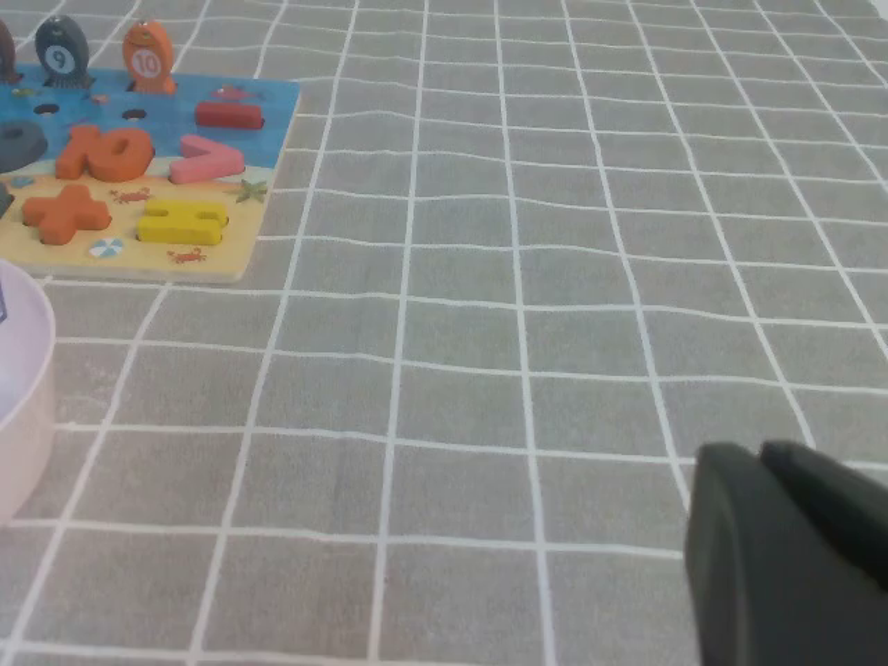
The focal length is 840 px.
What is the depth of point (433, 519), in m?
0.263
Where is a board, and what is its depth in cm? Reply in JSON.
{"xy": [108, 104], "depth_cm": 44.4}
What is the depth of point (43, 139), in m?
0.407
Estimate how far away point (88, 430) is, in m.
0.284
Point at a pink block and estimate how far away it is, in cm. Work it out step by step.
Pixel: (208, 160)
Endpoints: (183, 159), (243, 159)
Apparent size = 243 − 183 = 60 px
Real size ≈ 2.7 cm
Distance = focal length × real size / apparent size = 840 × 2.7 / 60 = 37.8 cm
